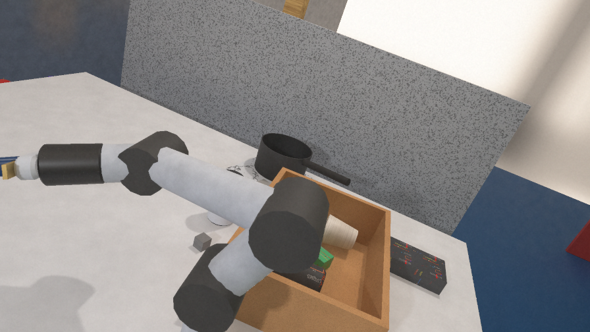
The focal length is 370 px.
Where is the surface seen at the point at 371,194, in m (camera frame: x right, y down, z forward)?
(0.299, 0.112, 1.471)

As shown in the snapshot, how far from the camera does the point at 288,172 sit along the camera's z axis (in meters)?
0.97

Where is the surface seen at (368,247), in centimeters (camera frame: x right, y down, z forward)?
(19.3, 21.4, 98.4)

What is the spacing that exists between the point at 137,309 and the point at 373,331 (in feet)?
1.28

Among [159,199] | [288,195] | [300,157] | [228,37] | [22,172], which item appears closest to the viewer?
[288,195]

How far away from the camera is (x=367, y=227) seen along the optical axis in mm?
975

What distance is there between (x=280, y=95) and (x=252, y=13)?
12.39 inches

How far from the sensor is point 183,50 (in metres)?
1.52

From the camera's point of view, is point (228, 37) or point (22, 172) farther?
point (228, 37)

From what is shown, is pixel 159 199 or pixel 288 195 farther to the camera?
pixel 159 199

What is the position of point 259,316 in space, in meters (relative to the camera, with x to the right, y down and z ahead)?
(-0.061, 0.262, 0.653)

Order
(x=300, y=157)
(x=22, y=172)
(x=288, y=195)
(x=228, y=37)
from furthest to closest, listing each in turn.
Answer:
(x=228, y=37) → (x=300, y=157) → (x=22, y=172) → (x=288, y=195)

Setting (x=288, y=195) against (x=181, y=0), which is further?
(x=181, y=0)

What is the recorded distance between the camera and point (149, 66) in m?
1.59

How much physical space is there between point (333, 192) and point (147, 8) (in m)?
1.12

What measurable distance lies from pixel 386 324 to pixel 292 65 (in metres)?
1.03

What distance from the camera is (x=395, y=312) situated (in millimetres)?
815

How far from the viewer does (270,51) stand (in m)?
1.41

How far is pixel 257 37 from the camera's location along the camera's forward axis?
140.6 centimetres

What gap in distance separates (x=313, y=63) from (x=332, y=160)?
14.82 inches

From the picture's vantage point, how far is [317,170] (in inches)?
43.14

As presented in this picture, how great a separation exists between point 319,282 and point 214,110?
102.9 centimetres

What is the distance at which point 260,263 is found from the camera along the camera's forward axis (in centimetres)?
42.0
